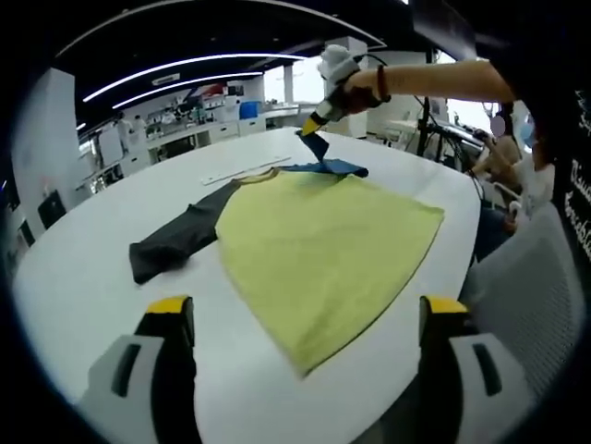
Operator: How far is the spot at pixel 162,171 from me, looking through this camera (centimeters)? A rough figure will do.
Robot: 66 cm
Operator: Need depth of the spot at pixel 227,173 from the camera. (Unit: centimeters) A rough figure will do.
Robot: 54 cm
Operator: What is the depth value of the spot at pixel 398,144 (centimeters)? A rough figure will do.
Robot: 217 cm
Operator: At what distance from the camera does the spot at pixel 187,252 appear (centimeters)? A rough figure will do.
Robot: 26 cm
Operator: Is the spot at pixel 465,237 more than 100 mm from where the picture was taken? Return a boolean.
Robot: true
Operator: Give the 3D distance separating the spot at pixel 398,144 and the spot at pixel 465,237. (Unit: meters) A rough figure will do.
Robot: 2.32 m
